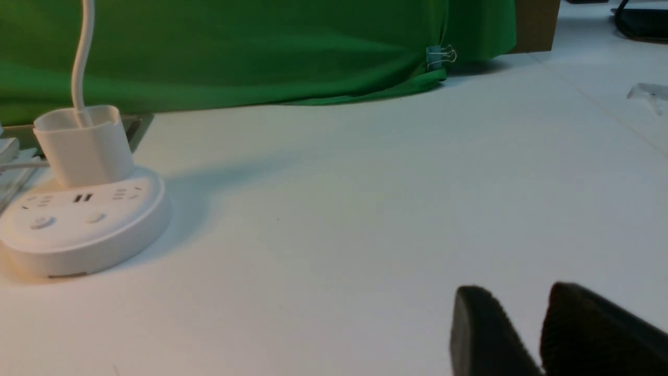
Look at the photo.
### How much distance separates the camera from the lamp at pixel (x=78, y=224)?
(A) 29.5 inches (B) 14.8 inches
(B) 14.8 inches

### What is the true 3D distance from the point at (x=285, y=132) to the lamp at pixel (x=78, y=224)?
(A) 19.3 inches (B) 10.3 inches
(B) 10.3 inches

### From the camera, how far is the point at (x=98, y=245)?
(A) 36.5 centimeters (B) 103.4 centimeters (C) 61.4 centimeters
(A) 36.5 centimeters

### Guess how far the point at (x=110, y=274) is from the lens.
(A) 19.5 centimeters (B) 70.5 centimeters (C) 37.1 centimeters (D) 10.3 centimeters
(C) 37.1 centimeters

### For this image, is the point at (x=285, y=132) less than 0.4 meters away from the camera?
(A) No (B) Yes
(A) No

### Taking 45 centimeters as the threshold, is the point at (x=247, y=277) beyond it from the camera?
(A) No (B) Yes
(A) No

